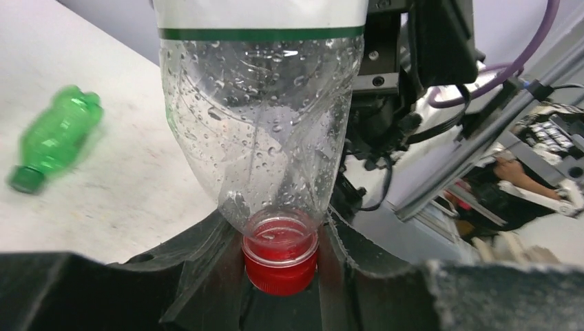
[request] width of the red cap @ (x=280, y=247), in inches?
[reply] 1.0 in.
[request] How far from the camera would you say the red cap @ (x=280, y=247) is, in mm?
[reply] 97 mm.
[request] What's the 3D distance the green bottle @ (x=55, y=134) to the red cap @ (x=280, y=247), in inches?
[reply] 15.6 in.
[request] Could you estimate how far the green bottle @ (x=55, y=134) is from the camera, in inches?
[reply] 14.3 in.
